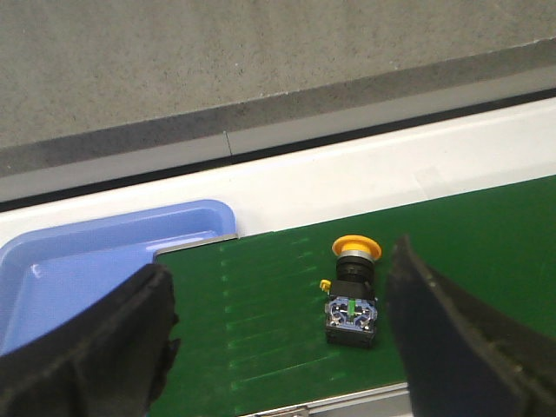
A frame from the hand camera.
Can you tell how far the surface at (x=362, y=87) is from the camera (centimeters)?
50.7 centimeters.
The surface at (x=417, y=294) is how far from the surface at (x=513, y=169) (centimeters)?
46.7 centimeters.
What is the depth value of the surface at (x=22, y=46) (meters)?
0.656 meters.
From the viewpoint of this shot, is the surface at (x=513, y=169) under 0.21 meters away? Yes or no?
No.
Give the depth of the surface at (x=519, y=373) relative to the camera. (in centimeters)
6.6 centimeters.
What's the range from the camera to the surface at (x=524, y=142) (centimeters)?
52.6 centimeters.
